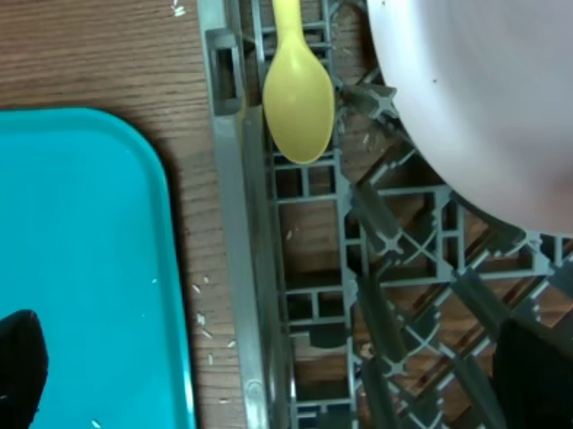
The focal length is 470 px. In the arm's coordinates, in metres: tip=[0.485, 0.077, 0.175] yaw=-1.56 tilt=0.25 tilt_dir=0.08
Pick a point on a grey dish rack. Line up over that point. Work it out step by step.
Grey dish rack: at (391, 267)
Where the gripper would land: (275, 177)
Offset right in the picture ≈ 0.065 m
Offset up in the picture ≈ -0.054 m
Picture right, in the arm's axes = (cos(yaw), sin(yaw)) = (cos(-1.56), sin(-1.56)) = (0.011, -1.000)
Picture up, in the arm's axes = (-sin(yaw), cos(yaw)) = (1.000, 0.011)
Move = offset right × picture right + offset up × picture up = 0.065 × (0.011, -1.000) + (-0.054) × (1.000, 0.011) = (-0.053, -0.066) m
Goal = tip + move = (0.485, 0.077) + (-0.053, -0.066) = (0.432, 0.011) m
Distance to move = √((-0.053)² + (-0.066)²) = 0.085 m
Lined up already (within 0.02 m)? 0.085 ≥ 0.02, so no
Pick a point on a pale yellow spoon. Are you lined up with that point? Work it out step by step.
Pale yellow spoon: at (295, 64)
Where the gripper would land: (275, 177)
Offset right in the picture ≈ 0.009 m
Offset up in the picture ≈ 0.057 m
Picture right, in the arm's axes = (cos(yaw), sin(yaw)) = (cos(-1.56), sin(-1.56)) = (0.011, -1.000)
Picture up, in the arm's axes = (-sin(yaw), cos(yaw)) = (1.000, 0.011)
Move = offset right × picture right + offset up × picture up = 0.009 × (0.011, -1.000) + 0.057 × (1.000, 0.011) = (0.057, -0.008) m
Goal = tip + move = (0.485, 0.077) + (0.057, -0.008) = (0.542, 0.069) m
Distance to move = √(0.057² + (-0.008)²) = 0.058 m
Lined up (within 0.02 m)? 0.058 ≥ 0.02, so no
